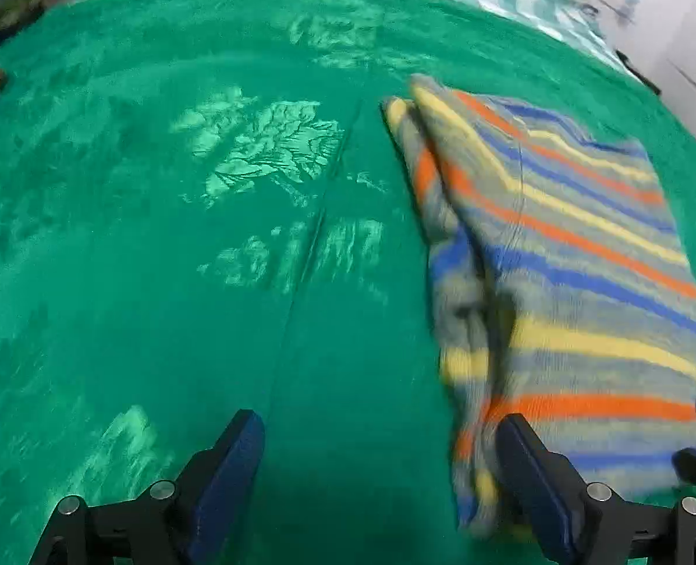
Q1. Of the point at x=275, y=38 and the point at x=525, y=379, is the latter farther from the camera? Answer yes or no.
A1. No

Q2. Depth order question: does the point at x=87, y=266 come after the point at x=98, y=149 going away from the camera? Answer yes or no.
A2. No

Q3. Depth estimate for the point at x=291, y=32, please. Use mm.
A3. 302

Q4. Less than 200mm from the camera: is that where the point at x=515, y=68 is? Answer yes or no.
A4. No

